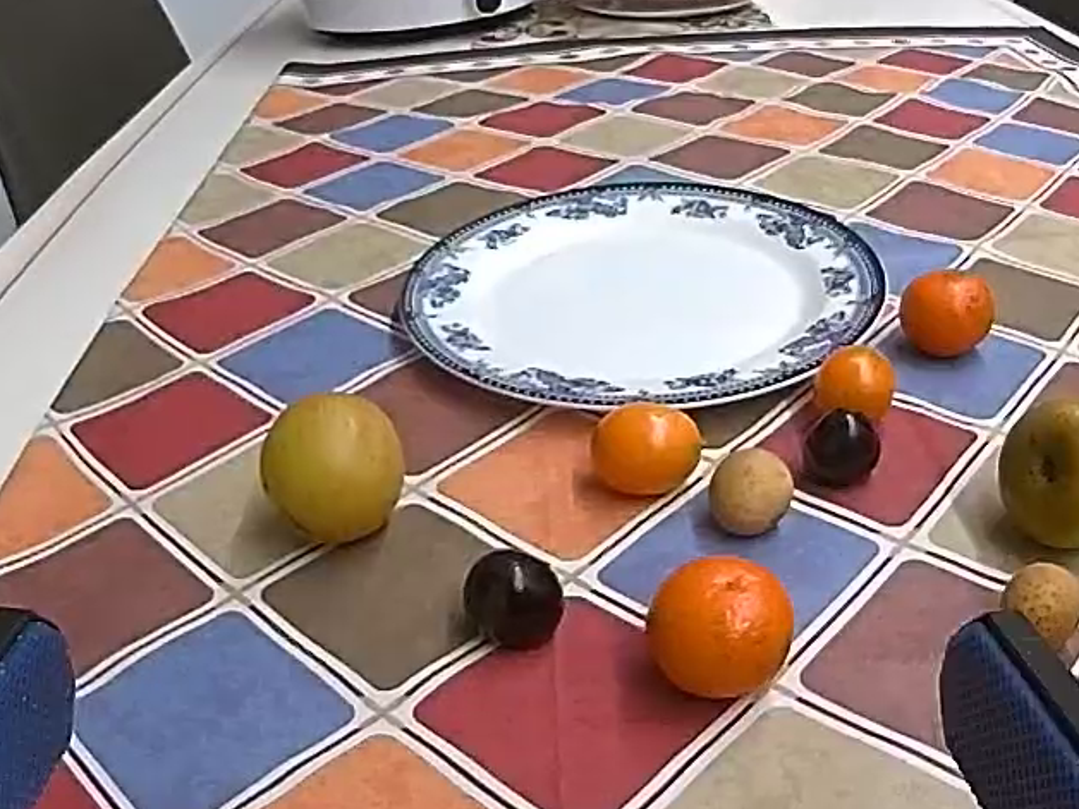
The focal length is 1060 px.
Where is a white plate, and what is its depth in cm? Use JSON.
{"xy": [609, 294], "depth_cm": 48.9}
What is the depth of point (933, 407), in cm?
38.9
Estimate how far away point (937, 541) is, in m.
0.322
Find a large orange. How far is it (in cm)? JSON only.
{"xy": [724, 620], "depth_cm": 26.4}
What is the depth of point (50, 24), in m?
1.016
